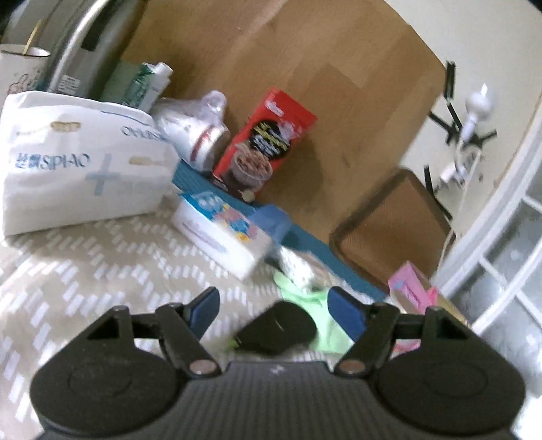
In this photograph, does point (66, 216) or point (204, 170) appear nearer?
point (66, 216)

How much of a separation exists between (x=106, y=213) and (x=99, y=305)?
7.4 cm

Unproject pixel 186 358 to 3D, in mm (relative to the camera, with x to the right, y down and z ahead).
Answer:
(-26, 36, 61)

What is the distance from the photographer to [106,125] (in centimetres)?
12.9

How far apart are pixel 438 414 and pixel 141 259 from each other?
0.618ft

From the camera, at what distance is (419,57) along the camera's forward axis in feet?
1.26

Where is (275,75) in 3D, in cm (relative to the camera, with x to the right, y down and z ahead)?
(-0.3, -29.2, 40.8)

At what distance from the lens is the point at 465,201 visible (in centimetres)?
58.1

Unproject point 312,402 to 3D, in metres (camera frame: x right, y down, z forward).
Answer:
(0.008, 0.038, 0.046)

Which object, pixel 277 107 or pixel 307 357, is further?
pixel 277 107

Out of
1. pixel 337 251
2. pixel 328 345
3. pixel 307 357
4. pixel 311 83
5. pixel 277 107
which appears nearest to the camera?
pixel 307 357

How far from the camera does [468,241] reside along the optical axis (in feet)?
2.00

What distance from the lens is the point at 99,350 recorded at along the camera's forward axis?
55 mm

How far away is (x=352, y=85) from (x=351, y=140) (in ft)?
0.38

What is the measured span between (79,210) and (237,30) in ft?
1.42

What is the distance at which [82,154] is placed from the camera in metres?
0.11

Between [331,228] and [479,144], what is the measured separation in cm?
45.9

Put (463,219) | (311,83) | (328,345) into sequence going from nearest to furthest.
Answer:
(328,345)
(311,83)
(463,219)

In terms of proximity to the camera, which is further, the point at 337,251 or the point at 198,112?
the point at 337,251

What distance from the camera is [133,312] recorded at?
5.00 inches

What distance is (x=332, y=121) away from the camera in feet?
1.50

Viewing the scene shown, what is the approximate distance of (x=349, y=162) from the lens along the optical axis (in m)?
0.50

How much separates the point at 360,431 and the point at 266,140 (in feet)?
1.23
